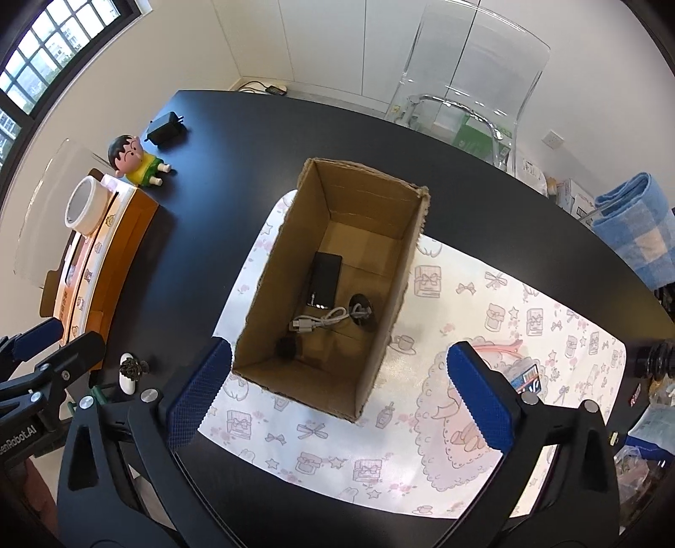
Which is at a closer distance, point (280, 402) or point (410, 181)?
point (280, 402)

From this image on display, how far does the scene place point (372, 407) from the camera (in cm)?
28.8

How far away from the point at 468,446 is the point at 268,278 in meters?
0.344

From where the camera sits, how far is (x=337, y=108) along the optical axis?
0.389m

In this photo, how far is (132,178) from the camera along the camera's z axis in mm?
343

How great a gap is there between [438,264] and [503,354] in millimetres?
161

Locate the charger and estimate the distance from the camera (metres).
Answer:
(166, 129), 0.369 metres

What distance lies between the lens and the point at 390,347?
30.3 centimetres

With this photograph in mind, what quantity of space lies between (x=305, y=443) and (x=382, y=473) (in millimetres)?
114

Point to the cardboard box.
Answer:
(270, 270)

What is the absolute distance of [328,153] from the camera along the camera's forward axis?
0.367 meters

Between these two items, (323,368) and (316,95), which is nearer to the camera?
(323,368)

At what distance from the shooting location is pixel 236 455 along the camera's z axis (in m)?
0.275

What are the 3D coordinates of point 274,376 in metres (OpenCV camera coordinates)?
(-0.055, 0.093, 0.206)

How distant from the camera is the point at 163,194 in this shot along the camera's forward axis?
368 mm

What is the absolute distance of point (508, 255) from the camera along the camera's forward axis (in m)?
0.322

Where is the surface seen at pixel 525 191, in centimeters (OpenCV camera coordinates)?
(31.8, -12.9, 34.4)

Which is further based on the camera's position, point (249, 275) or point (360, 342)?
point (249, 275)

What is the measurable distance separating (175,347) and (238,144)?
1.104 feet
